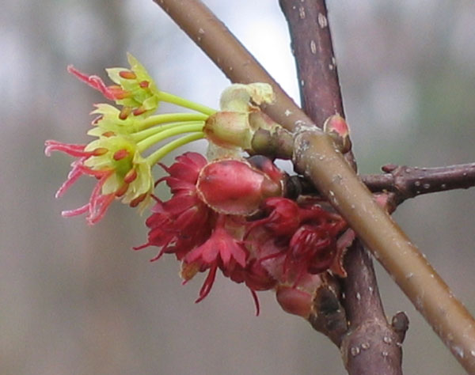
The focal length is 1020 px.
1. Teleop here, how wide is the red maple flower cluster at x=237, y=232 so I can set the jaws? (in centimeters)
1.2
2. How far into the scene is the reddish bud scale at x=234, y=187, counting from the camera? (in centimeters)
5.6
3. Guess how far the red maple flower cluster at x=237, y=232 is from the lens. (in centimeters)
5.8
